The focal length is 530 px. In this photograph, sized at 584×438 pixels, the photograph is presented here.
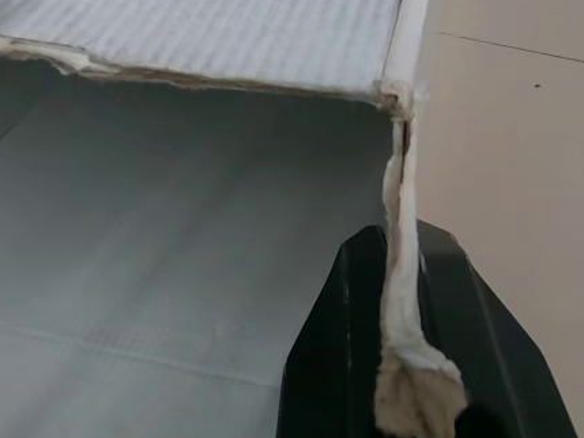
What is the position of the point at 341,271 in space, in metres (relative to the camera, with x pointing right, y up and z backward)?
(0.007, -0.007, -0.075)

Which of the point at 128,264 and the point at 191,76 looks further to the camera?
the point at 128,264

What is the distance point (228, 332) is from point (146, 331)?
0.020m

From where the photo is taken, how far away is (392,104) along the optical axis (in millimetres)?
65

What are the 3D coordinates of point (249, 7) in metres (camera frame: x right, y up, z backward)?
(-0.006, 0.028, -0.071)

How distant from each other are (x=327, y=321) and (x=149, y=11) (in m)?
0.048

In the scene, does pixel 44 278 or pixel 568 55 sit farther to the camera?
pixel 568 55

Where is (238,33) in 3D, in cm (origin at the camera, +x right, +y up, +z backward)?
(-0.7, 2.4, -6.9)

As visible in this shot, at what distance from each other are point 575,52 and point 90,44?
0.609ft

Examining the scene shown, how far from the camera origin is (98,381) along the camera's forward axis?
0.127 metres

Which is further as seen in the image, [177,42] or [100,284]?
[100,284]

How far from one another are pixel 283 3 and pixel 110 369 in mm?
95

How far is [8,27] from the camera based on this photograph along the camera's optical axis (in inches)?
2.93

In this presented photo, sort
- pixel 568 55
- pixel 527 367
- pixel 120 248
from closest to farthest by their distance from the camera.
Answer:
pixel 527 367, pixel 120 248, pixel 568 55

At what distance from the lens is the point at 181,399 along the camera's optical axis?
121 millimetres

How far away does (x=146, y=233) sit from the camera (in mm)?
154

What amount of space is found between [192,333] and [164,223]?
0.123ft

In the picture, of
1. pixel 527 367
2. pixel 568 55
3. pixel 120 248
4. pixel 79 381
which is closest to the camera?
pixel 527 367

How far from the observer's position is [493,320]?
0.068 metres

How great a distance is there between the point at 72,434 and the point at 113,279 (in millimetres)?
39

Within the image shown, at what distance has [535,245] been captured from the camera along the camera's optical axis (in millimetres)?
138

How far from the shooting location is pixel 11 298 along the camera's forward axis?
0.146m

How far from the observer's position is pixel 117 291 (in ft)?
0.466
